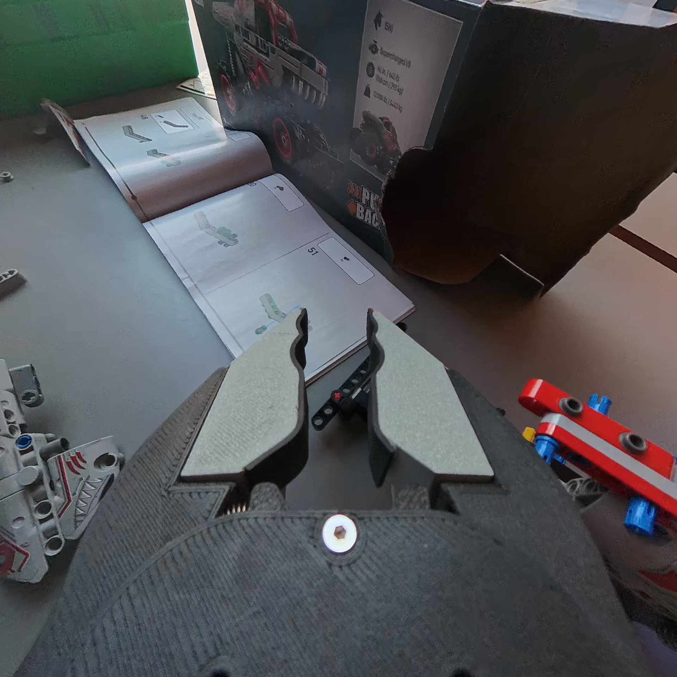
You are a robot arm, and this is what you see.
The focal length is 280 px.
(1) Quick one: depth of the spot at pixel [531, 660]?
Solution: That's 3.8 centimetres.
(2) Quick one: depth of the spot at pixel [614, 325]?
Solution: That's 21.5 centimetres.
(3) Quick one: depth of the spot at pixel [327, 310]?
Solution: That's 20.5 centimetres.
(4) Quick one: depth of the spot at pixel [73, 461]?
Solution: That's 13.5 centimetres.
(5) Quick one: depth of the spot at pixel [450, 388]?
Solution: That's 8.7 centimetres.
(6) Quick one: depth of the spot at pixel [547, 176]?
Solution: That's 18.6 centimetres.
